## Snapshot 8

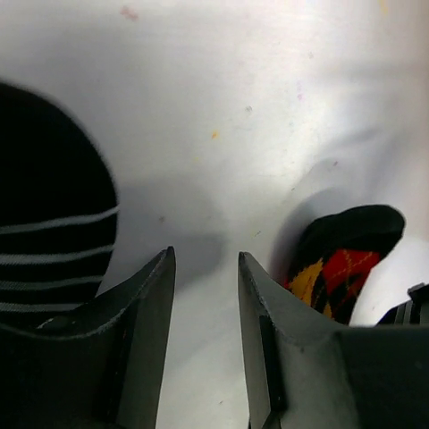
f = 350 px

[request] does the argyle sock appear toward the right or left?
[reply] right
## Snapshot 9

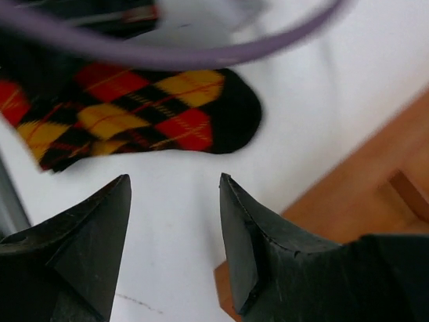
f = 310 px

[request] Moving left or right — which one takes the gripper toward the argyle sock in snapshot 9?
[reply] left
